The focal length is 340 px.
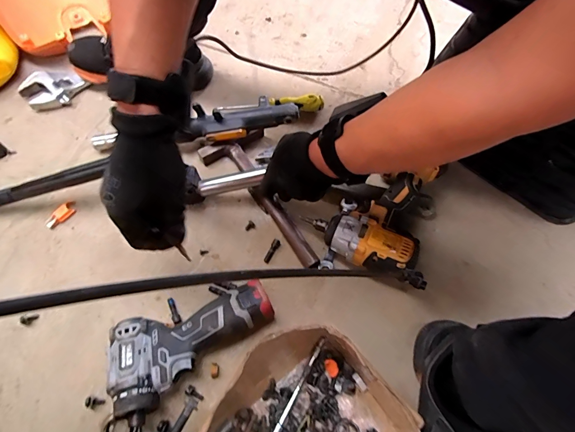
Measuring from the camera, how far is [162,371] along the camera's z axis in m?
0.38

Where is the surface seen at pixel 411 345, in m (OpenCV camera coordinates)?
(0.161, 0.168, 0.438)

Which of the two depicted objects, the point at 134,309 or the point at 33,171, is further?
the point at 33,171

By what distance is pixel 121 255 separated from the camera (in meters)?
0.51

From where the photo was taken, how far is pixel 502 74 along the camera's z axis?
19.2cm

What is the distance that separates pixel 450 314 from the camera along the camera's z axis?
44.9 centimetres

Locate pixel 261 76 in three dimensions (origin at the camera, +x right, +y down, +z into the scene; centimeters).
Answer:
(-5.3, -28.7, 69.4)

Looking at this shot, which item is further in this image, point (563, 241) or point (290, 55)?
point (290, 55)

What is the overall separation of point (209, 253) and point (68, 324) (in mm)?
210

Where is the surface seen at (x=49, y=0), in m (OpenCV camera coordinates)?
(-0.543, -0.491, 0.769)

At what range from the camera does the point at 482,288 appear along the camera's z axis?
1.538ft

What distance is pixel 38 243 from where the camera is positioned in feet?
1.71

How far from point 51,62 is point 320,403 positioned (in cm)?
82.7

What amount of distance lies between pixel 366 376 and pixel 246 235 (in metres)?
0.25

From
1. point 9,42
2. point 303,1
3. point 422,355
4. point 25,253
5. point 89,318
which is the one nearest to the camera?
point 422,355

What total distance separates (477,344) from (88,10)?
1.00 meters

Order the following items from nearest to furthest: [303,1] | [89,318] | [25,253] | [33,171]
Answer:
[89,318] → [25,253] → [33,171] → [303,1]

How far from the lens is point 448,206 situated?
537mm

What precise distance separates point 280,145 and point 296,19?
524mm

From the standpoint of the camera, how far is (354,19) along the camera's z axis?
0.80m

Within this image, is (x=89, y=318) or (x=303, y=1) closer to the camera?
(x=89, y=318)

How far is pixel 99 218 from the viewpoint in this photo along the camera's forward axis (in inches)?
21.27
